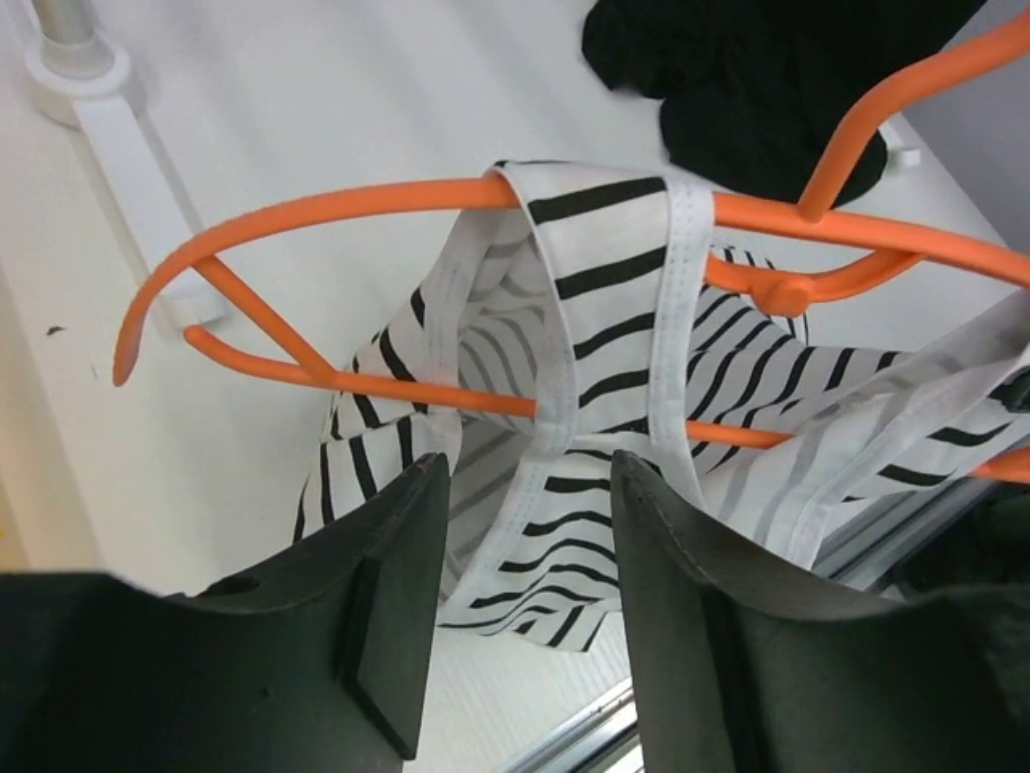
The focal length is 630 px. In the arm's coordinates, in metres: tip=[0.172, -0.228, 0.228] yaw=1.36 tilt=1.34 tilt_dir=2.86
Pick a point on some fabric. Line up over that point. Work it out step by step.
Fabric: at (570, 301)
Spot straight below the gripper: (413, 594)
Offset right in the image ~ 0.004 m
Offset up in the image ~ 0.034 m
Image right, in the arm's axes = (cos(yaw), sin(yaw)) = (cos(1.36), sin(1.36)) = (0.209, 0.978)
Image up, in the arm's axes = (-sin(yaw), cos(yaw)) = (-0.978, 0.209)
Move = offset right * image right + offset up * image up = 0.004 * (0.209, 0.978) + 0.034 * (-0.978, 0.209) = (-0.032, 0.011) m
New position = tip + move = (0.172, -0.228) + (-0.032, 0.011) = (0.140, -0.217) m
Length of the move = sqrt((-0.032)**2 + 0.011**2) = 0.034 m
Lined up before the move (within 0.02 m)? 0.034 >= 0.02, so no
